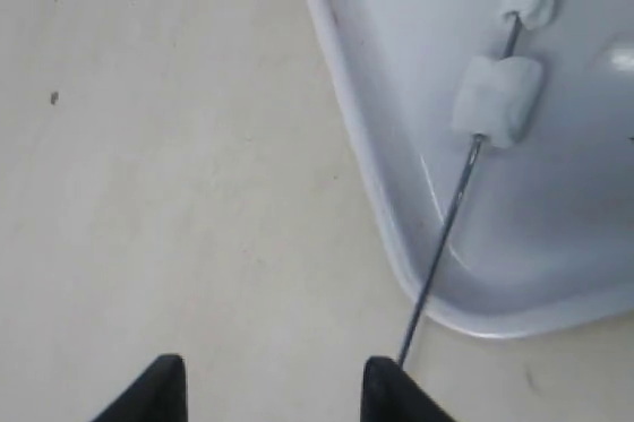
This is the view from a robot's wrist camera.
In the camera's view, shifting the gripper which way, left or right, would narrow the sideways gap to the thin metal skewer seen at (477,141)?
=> right
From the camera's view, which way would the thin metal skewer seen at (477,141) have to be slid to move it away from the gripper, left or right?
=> right
